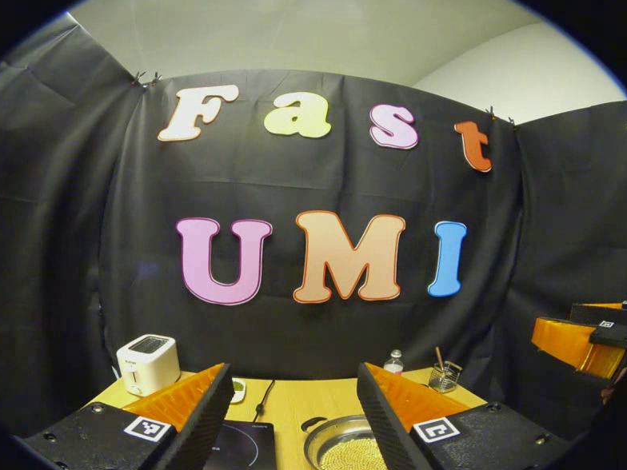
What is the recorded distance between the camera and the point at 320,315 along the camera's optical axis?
2.391ft

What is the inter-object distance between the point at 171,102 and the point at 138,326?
0.956 m

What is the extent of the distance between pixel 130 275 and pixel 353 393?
2.742ft

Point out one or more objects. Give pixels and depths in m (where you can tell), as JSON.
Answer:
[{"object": "white toaster", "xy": [147, 364], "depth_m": 0.456}, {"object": "glass holder", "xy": [445, 375]}, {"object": "cooktop", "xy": [241, 467]}, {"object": "pot", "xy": [344, 460]}]

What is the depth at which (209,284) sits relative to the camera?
2.315ft

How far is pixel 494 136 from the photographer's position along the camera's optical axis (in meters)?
0.878

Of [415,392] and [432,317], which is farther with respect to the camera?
[432,317]

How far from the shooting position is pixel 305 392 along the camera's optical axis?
2.074ft

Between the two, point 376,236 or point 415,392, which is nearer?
point 415,392

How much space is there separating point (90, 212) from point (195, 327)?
0.602m

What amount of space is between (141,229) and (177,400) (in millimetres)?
813

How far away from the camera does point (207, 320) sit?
2.272 feet

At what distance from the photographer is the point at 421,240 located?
0.785 metres

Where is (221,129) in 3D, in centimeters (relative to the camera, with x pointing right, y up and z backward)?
(-30.3, 41.4, -76.8)

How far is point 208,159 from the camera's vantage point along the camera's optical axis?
2.466 feet

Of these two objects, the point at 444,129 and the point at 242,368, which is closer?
the point at 242,368

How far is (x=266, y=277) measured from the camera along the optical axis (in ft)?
2.378

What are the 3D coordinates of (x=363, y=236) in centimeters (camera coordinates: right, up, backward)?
(15.1, -0.5, -76.0)
